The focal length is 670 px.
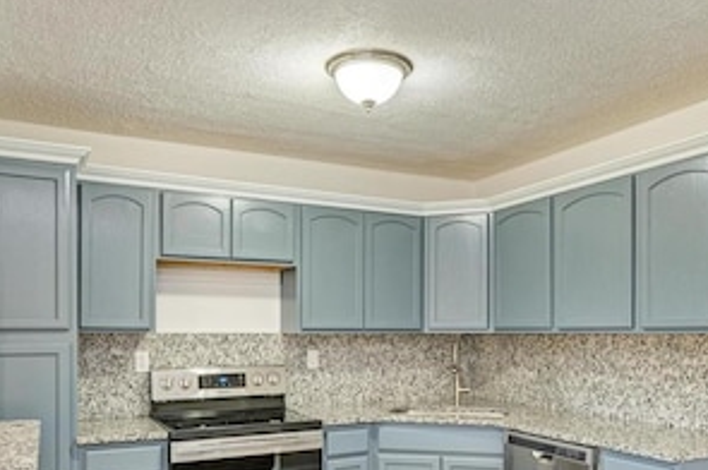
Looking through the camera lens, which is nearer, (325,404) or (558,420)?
(558,420)

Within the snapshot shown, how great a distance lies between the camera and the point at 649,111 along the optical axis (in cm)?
348

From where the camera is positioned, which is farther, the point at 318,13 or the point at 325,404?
the point at 325,404

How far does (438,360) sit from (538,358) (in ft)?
2.52

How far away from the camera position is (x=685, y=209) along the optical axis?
2.95 meters

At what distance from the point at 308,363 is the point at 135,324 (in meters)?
1.17

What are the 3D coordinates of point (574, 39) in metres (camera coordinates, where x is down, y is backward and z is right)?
(-0.72, -2.68, 0.84)

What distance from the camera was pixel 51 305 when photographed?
10.1 ft

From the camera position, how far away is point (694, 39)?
267 cm

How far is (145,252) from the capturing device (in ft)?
11.5

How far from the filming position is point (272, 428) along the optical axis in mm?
3394

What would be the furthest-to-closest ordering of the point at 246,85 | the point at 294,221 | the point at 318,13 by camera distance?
1. the point at 294,221
2. the point at 246,85
3. the point at 318,13

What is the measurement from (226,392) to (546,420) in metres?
1.80

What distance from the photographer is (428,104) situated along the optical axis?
3.38 metres

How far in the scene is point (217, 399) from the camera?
12.4ft

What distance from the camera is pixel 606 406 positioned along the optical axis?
141 inches

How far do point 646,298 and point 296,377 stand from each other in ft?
6.88

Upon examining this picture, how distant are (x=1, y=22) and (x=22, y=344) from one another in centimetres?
130

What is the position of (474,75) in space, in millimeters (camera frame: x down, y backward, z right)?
(-663, -3026, 522)

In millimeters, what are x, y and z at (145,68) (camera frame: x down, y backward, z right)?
(-668, -2992, -864)

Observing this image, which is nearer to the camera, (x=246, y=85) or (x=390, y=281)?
(x=246, y=85)

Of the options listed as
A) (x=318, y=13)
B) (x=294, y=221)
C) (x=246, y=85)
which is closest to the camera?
(x=318, y=13)

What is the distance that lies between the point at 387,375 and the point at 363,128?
1642mm
